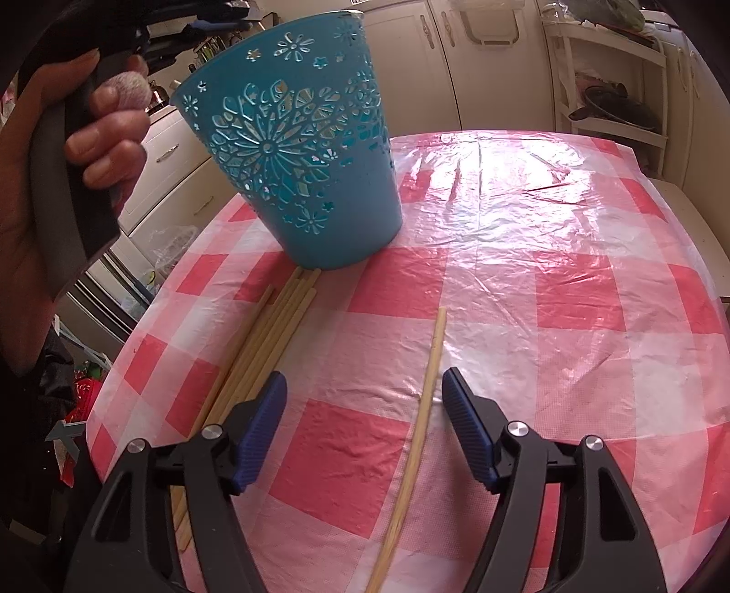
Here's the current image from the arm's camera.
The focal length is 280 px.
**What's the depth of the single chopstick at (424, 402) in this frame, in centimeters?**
12.1

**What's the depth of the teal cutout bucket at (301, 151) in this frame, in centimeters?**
12.7

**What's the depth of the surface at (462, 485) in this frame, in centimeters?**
9.2

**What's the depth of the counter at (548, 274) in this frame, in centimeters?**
13.9

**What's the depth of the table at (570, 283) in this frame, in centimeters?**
13.0

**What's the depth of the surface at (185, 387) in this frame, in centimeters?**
17.1

